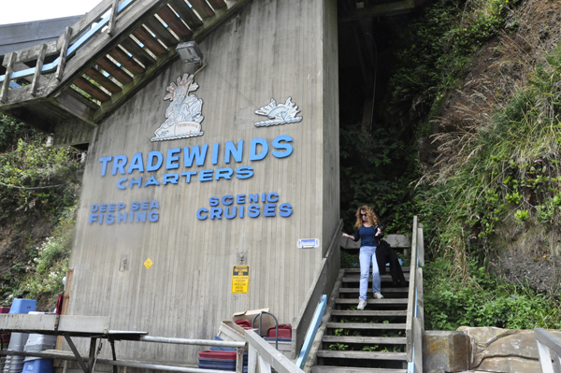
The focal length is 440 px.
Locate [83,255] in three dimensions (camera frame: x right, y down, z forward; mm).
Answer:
(-4527, 1591, 10141)

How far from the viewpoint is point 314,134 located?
8.88m

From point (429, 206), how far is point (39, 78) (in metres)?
9.12

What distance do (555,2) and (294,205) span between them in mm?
6714

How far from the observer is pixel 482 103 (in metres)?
9.86

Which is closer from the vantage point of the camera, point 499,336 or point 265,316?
point 499,336

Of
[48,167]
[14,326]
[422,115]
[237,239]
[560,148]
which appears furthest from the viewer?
[48,167]

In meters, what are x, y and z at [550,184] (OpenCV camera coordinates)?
(4.34, -0.03, 7.09)

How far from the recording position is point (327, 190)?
8.95 m

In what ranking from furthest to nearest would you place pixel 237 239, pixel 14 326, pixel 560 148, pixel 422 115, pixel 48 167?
pixel 48 167 > pixel 422 115 > pixel 237 239 > pixel 560 148 > pixel 14 326

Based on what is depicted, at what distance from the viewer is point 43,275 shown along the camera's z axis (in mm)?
15469

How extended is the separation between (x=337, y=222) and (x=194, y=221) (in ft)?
10.1

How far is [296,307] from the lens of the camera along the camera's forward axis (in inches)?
316

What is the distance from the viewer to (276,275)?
8.39 m

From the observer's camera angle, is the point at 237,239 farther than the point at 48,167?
No

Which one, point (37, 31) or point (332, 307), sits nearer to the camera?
point (332, 307)

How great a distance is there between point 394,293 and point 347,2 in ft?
26.4

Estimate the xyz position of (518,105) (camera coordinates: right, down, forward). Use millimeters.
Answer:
(4299, -1470, 7965)

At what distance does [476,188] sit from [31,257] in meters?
15.5

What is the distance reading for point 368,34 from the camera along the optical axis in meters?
14.0

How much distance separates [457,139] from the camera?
1009 cm

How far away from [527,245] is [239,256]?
5131 millimetres

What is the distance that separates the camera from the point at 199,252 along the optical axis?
30.0 feet
